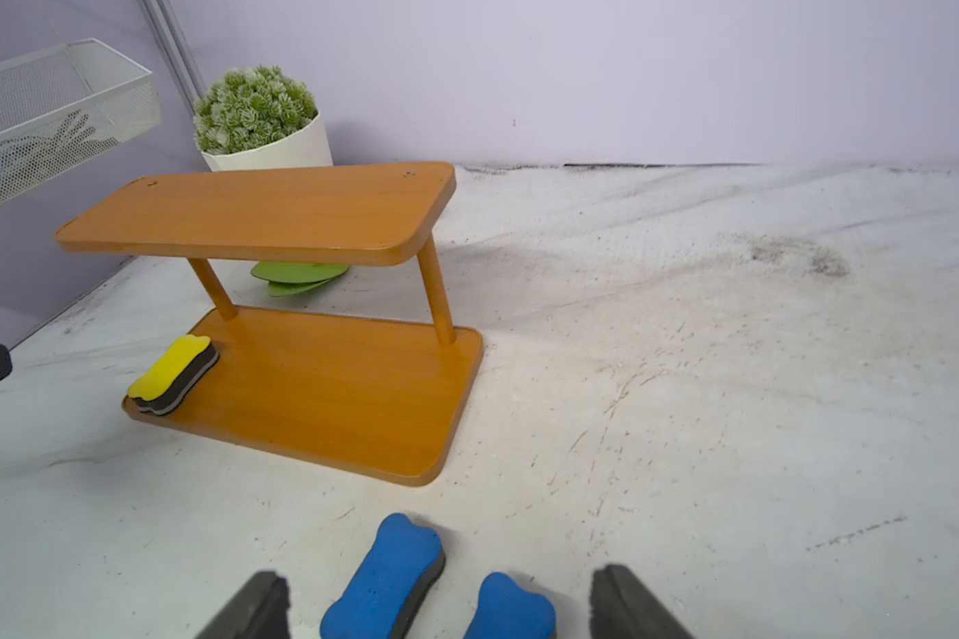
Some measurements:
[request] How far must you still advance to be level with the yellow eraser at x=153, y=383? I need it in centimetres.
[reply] approximately 25.8 centimetres
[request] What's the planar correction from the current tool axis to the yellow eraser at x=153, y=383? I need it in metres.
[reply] 0.236 metres left; 0.118 metres down
